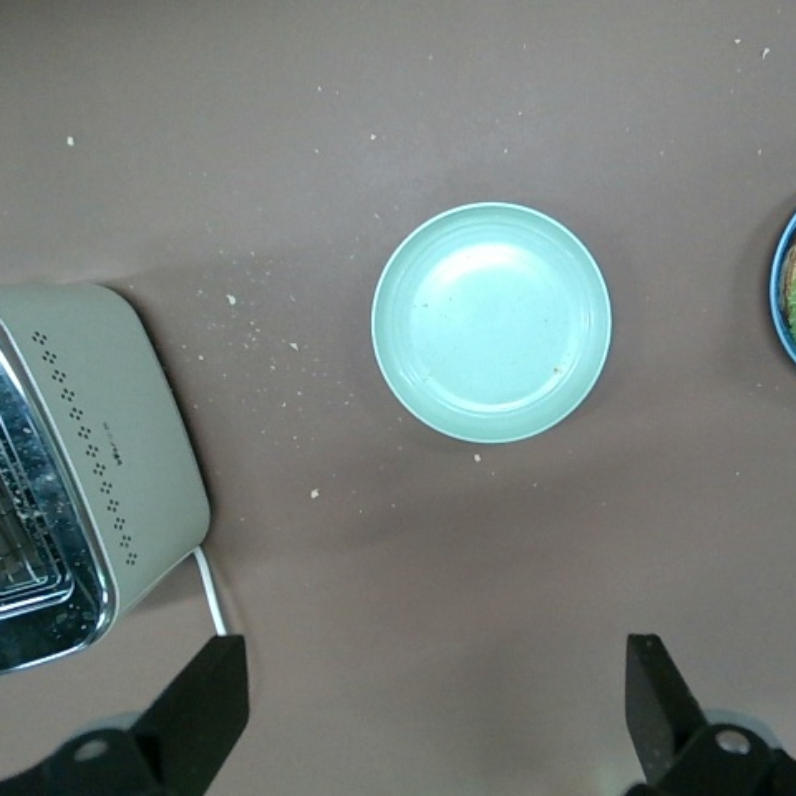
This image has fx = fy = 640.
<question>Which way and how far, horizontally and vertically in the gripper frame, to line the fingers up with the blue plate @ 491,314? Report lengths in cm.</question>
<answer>You'd move 2.0 centimetres to the right and 10.5 centimetres up.</answer>
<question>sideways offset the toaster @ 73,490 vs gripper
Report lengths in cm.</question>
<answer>Looks like 24.2 centimetres to the left.</answer>
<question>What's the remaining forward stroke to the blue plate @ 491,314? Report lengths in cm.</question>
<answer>39.2 centimetres or so.</answer>
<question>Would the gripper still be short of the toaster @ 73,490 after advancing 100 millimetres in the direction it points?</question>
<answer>Yes.</answer>
